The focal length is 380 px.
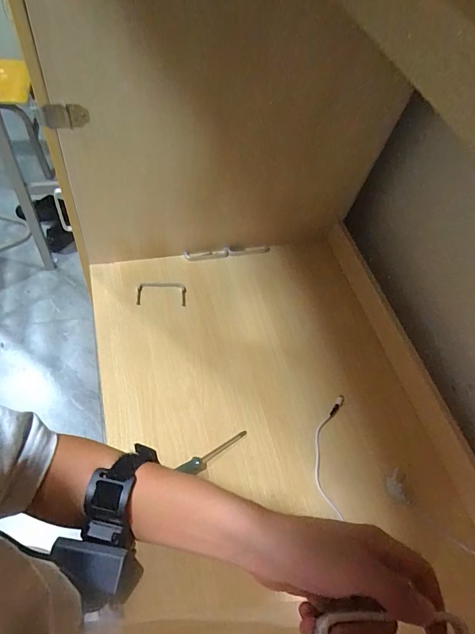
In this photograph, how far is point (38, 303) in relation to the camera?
155.4cm

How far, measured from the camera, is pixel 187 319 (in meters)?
0.780

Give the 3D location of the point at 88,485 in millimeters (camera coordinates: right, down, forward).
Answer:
(-121, 137, 288)

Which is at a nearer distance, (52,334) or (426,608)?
(426,608)

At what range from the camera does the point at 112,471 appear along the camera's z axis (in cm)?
28.9

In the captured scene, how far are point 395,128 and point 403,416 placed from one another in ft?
1.754

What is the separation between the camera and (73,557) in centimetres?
26.9

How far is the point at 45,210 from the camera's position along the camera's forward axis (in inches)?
61.76

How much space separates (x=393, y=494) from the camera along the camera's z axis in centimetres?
63.3

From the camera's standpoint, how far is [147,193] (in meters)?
0.762

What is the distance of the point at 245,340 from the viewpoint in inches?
30.27

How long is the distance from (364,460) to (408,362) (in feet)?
0.731

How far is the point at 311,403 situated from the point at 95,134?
1.962 feet

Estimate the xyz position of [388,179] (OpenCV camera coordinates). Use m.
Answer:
(0.304, -0.276, 0.819)

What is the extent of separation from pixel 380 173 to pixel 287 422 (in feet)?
1.774

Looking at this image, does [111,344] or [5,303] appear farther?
[5,303]

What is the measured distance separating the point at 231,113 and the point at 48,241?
1.427 m

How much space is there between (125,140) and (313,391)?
0.560 meters

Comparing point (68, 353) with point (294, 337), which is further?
point (68, 353)

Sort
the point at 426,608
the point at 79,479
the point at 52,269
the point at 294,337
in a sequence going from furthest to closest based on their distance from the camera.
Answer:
the point at 52,269, the point at 294,337, the point at 79,479, the point at 426,608

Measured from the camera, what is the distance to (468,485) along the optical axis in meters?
0.667

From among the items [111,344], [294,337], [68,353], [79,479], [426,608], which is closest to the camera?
[426,608]

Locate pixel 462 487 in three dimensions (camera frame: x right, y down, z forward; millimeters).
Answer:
(382, 294, 662)
